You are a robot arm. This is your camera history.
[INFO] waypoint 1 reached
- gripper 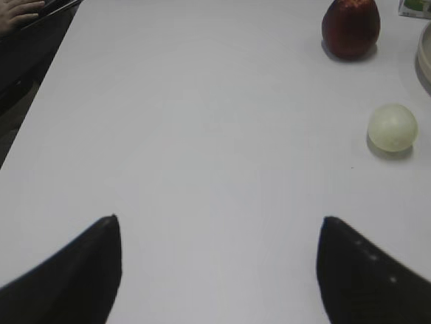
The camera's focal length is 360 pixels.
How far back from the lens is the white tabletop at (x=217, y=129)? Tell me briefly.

Maybe 45 cm.

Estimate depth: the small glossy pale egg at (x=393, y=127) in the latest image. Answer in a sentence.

The depth is 39 cm.

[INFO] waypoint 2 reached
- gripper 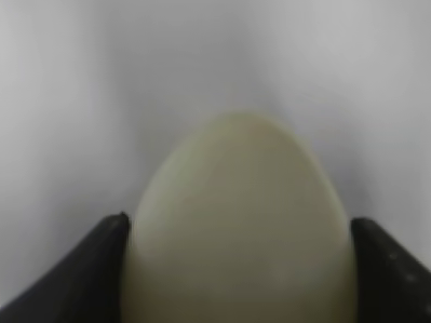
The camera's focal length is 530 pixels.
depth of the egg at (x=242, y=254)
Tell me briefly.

10 cm.

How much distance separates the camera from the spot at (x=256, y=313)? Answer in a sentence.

Its depth is about 10 cm.

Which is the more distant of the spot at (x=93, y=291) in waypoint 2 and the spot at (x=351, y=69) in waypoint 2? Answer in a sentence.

It's the spot at (x=351, y=69) in waypoint 2.

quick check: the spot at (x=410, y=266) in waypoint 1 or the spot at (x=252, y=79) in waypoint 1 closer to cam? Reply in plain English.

The spot at (x=410, y=266) in waypoint 1, by the look of it.

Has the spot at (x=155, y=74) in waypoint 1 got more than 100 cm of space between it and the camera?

nope

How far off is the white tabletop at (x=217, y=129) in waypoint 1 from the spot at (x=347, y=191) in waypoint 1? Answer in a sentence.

They're about 17 cm apart.

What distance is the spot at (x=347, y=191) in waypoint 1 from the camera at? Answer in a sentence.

The depth is 39 cm.

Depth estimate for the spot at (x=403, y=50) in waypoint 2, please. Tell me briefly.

Roughly 17 cm from the viewpoint.

